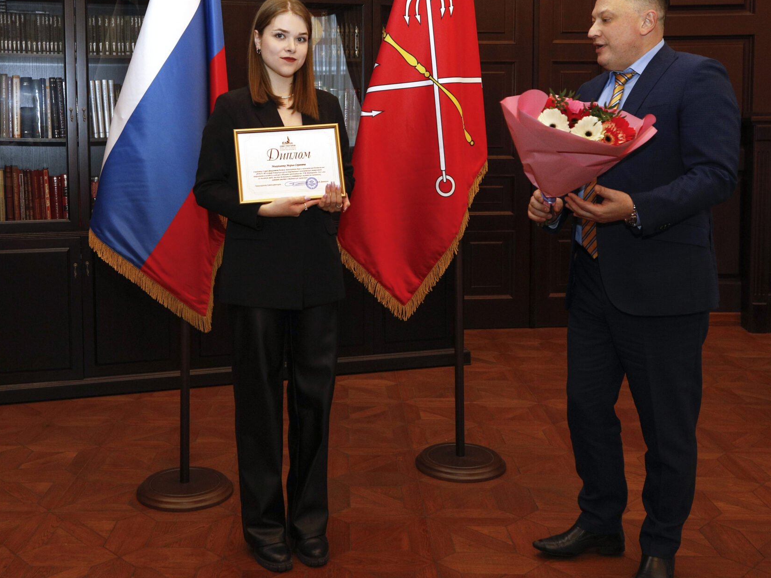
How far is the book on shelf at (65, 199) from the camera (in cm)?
414.8
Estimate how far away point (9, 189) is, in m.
4.090
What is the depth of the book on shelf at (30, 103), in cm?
410.9
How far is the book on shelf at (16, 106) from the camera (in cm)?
409.4
